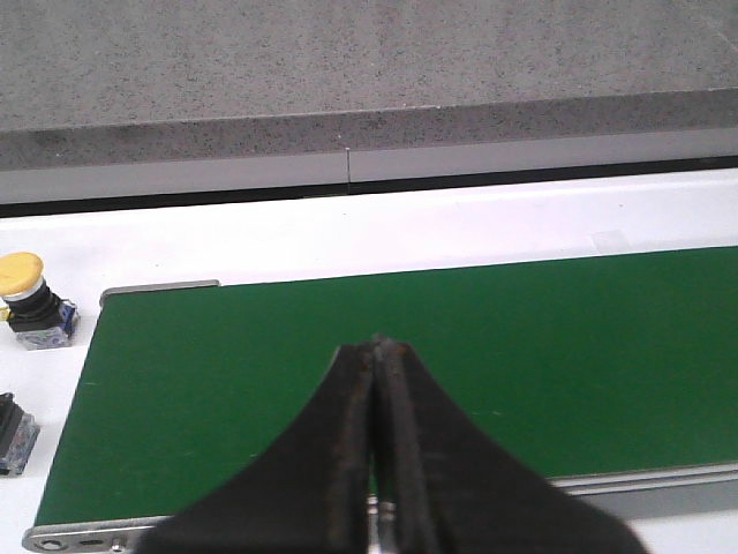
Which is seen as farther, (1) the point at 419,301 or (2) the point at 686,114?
(2) the point at 686,114

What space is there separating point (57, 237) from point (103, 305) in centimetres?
18.3

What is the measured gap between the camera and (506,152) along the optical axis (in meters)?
0.538

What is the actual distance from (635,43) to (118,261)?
533mm

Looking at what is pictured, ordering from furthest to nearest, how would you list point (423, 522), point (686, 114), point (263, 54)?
point (263, 54) > point (686, 114) > point (423, 522)

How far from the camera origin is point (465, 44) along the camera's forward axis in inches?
22.35

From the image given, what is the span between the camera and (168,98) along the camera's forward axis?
501 millimetres

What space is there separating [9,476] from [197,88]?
1.101ft

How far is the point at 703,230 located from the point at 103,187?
551mm

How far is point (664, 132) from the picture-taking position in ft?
1.741

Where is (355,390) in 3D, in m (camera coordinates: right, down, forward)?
(-0.002, 0.022, 0.091)

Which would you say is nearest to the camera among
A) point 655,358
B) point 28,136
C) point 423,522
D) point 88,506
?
point 423,522

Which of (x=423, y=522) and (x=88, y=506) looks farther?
(x=88, y=506)

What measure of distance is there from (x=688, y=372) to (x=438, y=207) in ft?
0.868

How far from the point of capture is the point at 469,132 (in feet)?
1.669

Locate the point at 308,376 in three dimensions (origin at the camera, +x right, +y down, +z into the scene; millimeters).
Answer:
(-37, 75, 337)

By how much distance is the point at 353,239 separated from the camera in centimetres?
51.1

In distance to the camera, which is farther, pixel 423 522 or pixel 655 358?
pixel 655 358

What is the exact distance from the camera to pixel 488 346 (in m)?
0.348

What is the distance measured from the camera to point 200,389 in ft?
1.093

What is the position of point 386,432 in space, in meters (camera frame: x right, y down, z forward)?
(0.003, 0.029, 0.092)

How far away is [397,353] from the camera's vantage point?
10.4 centimetres

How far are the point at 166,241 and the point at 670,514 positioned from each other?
435 mm
